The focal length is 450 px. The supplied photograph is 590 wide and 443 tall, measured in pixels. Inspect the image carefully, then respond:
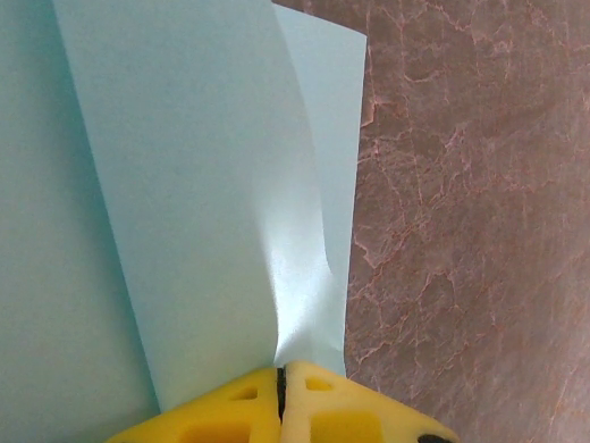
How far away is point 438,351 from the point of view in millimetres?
151

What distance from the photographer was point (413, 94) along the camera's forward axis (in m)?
0.12

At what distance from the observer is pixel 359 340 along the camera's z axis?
4.57 inches

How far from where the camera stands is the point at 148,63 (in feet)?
0.21

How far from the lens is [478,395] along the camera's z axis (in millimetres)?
182

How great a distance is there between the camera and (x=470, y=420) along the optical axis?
179 mm

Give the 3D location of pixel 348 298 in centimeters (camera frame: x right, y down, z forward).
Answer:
(1.3, 1.9, 11.1)

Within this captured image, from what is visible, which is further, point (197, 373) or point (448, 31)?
point (448, 31)

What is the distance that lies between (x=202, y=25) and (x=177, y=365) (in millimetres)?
56

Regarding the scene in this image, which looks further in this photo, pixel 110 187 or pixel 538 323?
pixel 538 323

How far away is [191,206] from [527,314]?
0.20m

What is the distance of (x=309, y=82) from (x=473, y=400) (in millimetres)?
150

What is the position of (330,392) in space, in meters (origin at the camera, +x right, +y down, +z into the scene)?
(0.006, 0.030, 0.077)

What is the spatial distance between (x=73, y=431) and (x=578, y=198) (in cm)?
27.9

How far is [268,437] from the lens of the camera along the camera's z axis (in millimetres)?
64

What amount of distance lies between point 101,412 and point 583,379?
0.37 m

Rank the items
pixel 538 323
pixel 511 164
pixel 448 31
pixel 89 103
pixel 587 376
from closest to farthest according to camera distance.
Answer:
pixel 89 103 < pixel 448 31 < pixel 511 164 < pixel 538 323 < pixel 587 376

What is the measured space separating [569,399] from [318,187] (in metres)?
0.31

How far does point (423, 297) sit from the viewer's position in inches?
5.45

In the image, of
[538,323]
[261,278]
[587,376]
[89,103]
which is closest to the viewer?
[89,103]

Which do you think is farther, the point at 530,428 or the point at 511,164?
the point at 530,428

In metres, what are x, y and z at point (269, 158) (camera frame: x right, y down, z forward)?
(-0.005, -0.012, 0.083)

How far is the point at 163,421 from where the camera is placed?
6.9 centimetres
